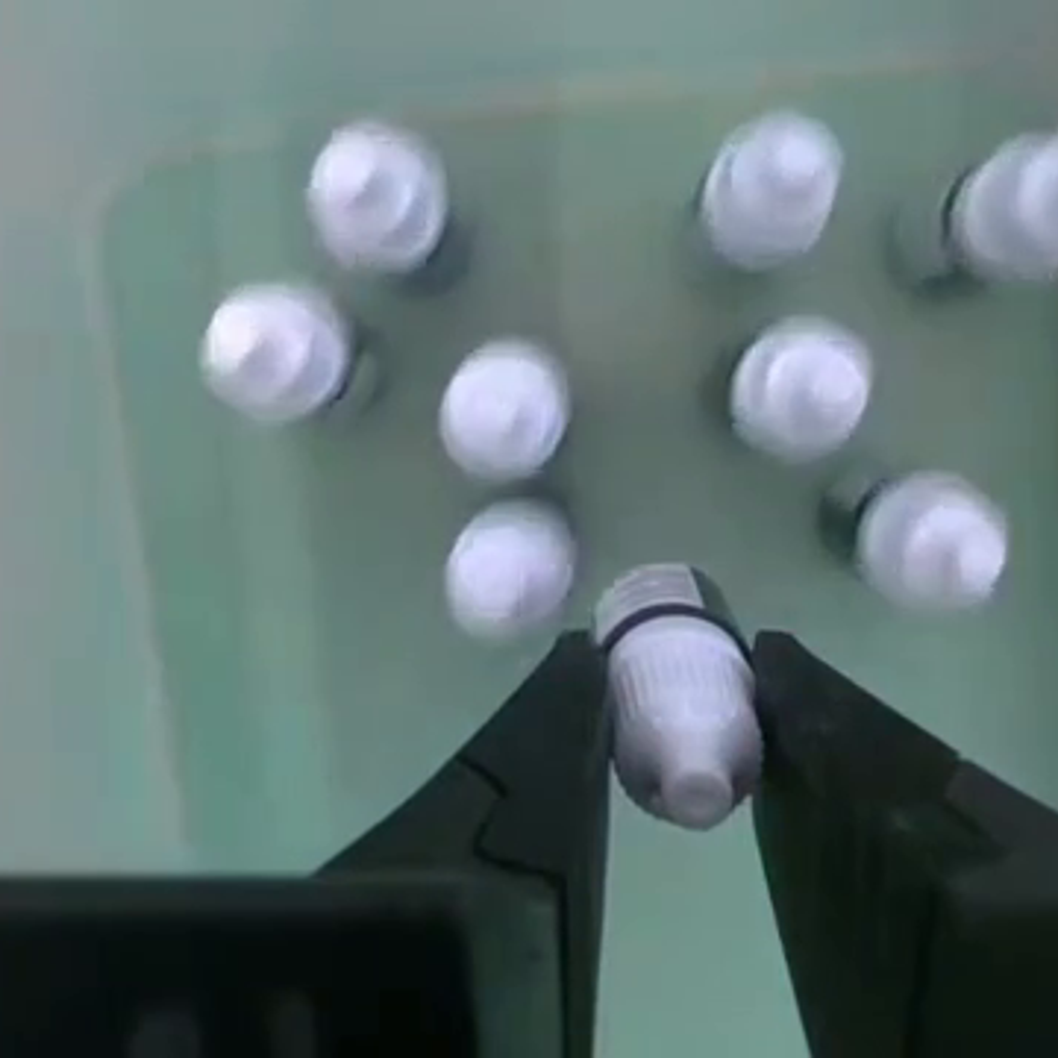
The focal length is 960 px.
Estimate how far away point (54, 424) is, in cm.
17.0
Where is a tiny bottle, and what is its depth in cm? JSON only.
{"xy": [915, 527], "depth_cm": 12.8}
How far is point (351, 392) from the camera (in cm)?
16.8
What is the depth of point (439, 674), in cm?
17.4
